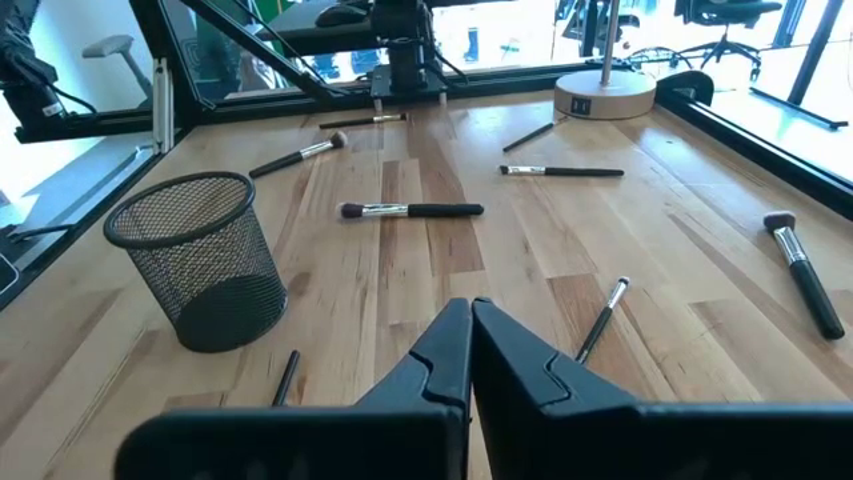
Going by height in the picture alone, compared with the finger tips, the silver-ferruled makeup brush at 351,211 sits higher.
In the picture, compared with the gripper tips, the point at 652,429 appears lower.
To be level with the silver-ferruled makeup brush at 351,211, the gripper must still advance 31.8 cm.
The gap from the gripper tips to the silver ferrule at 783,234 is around 35.8 cm.
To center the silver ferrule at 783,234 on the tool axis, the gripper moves 26.8 cm to the right and 6.1 cm down.
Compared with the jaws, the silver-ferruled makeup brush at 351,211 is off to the left.
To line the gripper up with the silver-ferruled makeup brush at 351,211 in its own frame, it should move 9.6 cm to the left and 6.9 cm down.
